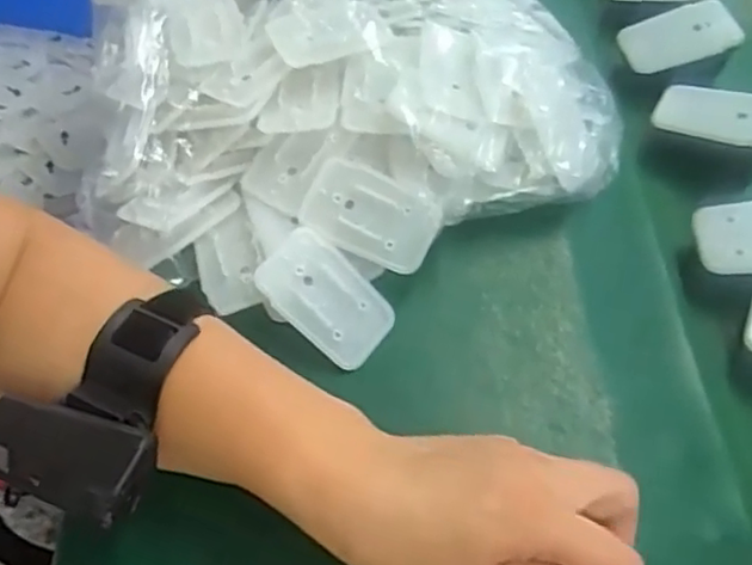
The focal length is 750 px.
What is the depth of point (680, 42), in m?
0.49
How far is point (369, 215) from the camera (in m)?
0.39
